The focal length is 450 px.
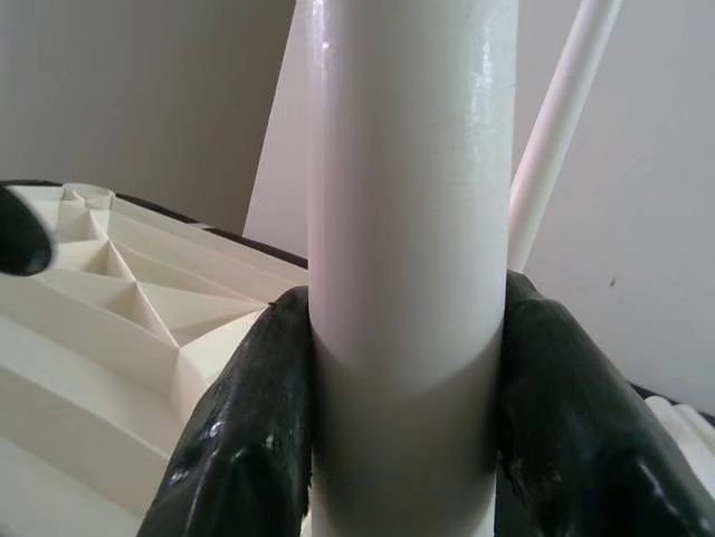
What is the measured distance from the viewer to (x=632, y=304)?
47.0cm

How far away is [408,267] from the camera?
64 mm

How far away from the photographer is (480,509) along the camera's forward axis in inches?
2.93

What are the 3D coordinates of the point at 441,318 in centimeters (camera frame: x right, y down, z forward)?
(1.2, 0.8, 6.5)

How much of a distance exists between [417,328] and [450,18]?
0.140ft

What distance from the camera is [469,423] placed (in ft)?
0.23

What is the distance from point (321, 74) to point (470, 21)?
22 millimetres

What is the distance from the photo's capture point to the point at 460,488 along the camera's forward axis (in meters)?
0.07

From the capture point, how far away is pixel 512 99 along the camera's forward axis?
0.07m

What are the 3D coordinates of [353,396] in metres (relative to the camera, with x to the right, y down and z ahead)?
(-0.001, 0.020, 0.068)

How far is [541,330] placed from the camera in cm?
6.7

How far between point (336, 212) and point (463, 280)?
0.069 feet

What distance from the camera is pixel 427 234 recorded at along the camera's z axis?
0.06m

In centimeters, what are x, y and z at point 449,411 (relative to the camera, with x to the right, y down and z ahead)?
(1.4, 2.2, 6.7)

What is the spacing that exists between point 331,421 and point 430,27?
0.06 metres

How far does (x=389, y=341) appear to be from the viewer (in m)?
0.07

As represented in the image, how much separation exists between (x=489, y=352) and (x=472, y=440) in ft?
0.04
